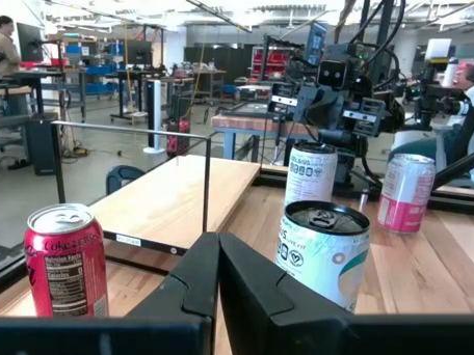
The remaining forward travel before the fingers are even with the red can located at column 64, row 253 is 13 cm.
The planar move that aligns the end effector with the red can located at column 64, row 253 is 11 cm to the left and 8 cm down.
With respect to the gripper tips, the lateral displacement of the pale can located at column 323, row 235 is 7 cm to the right.
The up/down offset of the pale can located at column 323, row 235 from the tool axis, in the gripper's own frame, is 4 cm down.
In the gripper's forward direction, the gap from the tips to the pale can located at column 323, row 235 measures 9 cm.
